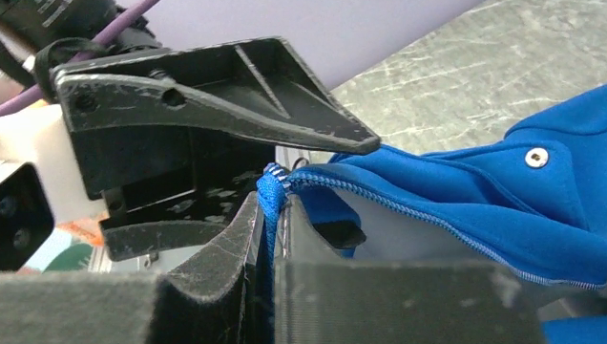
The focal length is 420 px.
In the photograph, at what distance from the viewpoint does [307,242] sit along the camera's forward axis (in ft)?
0.31

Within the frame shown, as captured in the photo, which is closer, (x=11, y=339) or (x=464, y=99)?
(x=11, y=339)

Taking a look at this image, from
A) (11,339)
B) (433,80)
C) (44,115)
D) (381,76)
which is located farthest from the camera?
(381,76)

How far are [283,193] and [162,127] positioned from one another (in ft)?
0.27

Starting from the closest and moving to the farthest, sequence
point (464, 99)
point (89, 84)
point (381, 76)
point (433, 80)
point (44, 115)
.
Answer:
point (89, 84) → point (44, 115) → point (464, 99) → point (433, 80) → point (381, 76)

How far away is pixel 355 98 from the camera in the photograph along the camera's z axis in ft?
2.42

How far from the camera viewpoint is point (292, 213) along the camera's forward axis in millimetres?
116

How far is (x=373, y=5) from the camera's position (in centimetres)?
68.9

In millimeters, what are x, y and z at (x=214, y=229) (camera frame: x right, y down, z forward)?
(-42, 27, 197)

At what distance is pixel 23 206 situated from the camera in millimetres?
174

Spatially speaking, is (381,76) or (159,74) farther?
(381,76)

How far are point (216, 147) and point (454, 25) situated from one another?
24.41 inches

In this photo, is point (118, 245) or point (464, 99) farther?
point (464, 99)

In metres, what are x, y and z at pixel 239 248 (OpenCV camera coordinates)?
(-0.014, 0.017, 0.091)

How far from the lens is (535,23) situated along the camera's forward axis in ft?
1.98

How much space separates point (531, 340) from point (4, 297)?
4.0 centimetres

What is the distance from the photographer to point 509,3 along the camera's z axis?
0.65m

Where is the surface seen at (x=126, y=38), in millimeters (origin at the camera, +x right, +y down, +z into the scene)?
(-105, -79, 238)

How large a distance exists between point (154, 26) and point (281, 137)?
601 millimetres

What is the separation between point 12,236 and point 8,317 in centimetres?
17.1

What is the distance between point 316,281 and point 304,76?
0.526ft

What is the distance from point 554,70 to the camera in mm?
550

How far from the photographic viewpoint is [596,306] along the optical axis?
339mm
